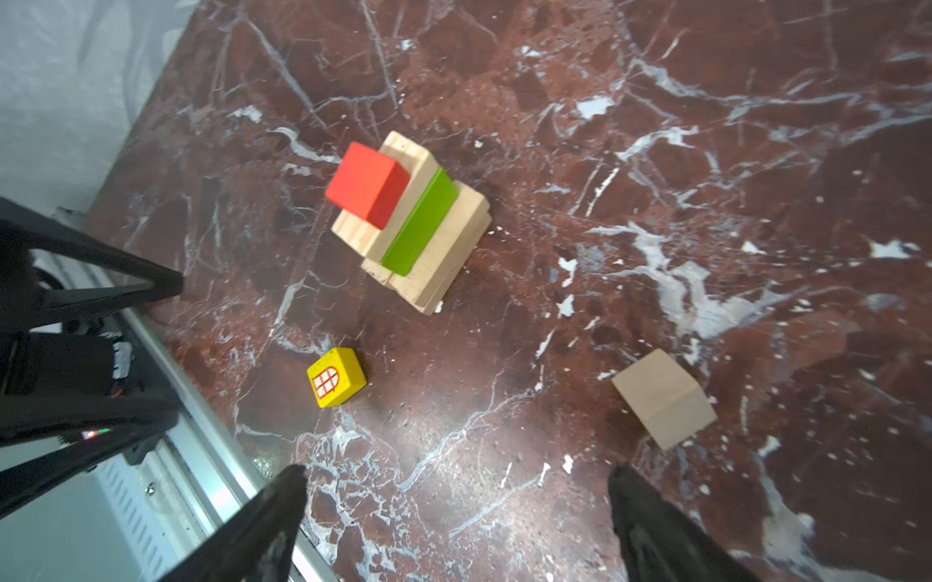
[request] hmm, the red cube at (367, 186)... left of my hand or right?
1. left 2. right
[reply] 1.
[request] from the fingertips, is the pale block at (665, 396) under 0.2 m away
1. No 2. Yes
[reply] 2.
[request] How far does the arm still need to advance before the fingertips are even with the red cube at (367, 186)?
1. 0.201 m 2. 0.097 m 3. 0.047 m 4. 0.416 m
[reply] 2.
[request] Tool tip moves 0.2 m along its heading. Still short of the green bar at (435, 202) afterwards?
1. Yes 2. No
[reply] 2.
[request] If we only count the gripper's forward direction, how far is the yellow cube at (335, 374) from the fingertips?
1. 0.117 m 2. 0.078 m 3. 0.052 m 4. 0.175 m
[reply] 1.
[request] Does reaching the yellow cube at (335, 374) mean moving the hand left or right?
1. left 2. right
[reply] 1.
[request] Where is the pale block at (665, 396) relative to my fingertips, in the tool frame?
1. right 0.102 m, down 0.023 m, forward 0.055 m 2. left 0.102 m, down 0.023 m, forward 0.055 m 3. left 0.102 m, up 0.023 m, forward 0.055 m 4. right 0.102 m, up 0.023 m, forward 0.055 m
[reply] 1.
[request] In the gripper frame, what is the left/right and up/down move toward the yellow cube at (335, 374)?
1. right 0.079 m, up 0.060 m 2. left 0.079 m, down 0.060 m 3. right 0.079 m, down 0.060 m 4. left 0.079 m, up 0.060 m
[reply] 2.
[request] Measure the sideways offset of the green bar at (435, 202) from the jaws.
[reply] Left 0.008 m.
